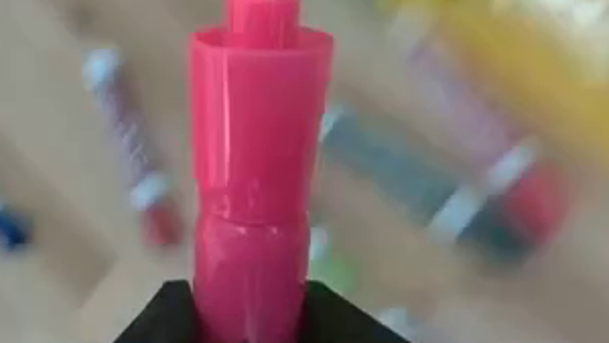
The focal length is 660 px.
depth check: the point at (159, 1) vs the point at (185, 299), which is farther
point at (159, 1)
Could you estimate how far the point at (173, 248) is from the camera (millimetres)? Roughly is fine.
371
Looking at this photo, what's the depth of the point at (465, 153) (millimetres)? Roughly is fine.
326
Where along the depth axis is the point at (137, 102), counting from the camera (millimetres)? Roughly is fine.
379
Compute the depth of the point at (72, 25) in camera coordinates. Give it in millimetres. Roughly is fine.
395
